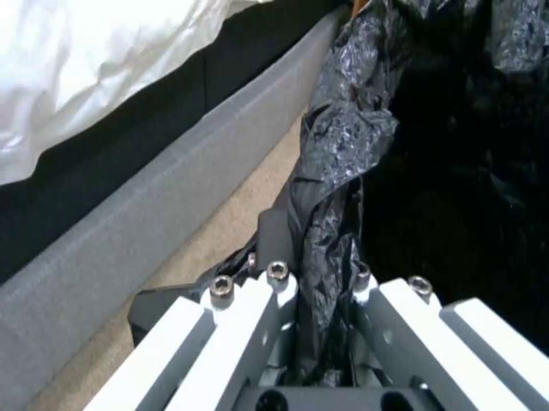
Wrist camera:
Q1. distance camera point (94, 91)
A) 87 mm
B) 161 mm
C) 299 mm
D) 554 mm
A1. C)

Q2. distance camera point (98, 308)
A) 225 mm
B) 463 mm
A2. B)

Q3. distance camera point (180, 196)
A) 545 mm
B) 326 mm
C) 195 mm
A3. A)

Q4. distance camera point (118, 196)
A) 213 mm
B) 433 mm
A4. B)

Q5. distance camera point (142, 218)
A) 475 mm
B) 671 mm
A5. A)

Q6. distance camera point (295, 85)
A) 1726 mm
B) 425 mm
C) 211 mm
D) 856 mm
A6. D)

